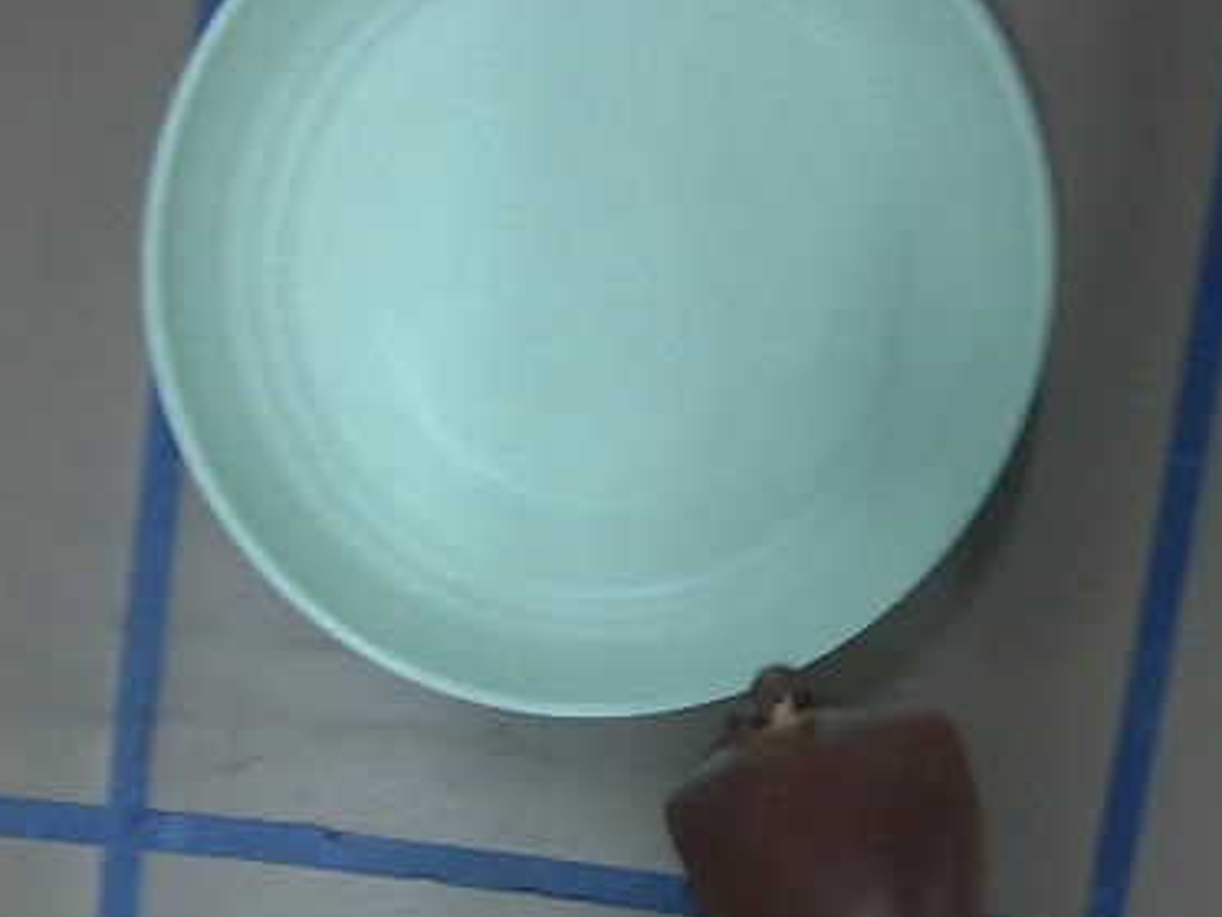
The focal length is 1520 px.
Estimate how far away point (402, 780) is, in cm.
37.0
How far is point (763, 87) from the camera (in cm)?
35.2
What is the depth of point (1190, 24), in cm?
35.4
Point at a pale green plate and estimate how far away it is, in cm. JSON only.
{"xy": [596, 267], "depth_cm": 35.5}
